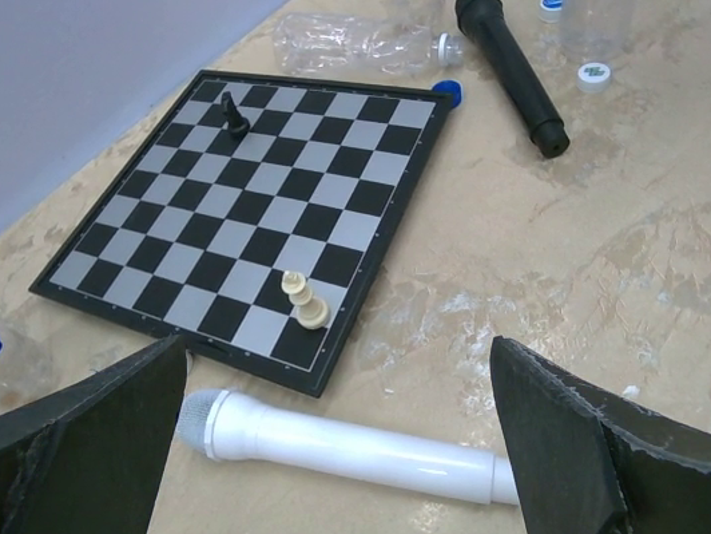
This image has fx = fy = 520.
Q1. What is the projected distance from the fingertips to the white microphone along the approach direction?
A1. Something like 6.7 cm.

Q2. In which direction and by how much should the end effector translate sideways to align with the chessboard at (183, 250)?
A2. 15.3 cm left to line up with the chessboard.

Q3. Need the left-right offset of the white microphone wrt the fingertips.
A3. That's 8.2 cm left.

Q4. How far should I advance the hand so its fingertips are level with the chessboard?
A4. 23.8 cm in the pointing direction.

